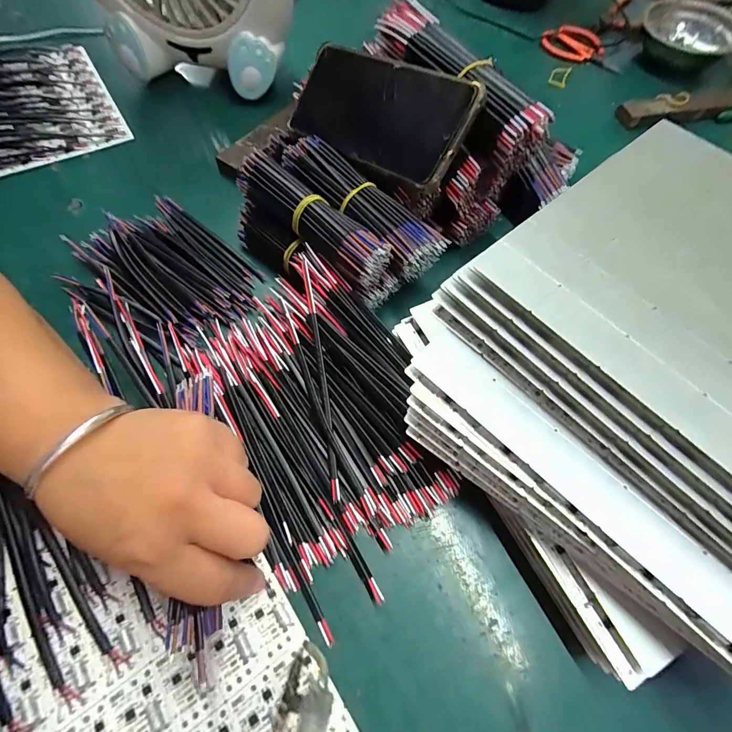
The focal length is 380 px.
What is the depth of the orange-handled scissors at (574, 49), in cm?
51.7
